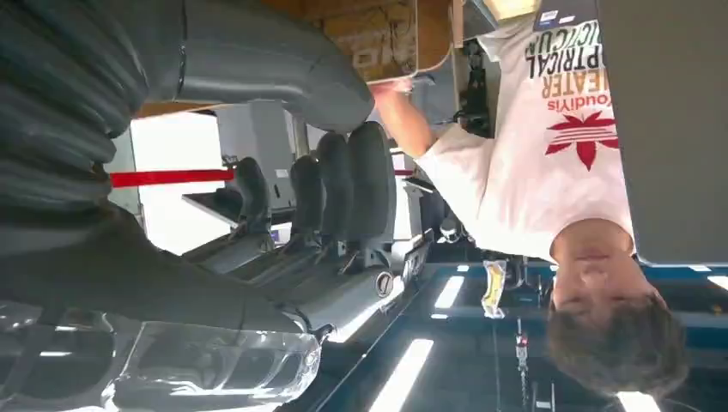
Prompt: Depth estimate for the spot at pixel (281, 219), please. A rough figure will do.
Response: roughly 127 cm

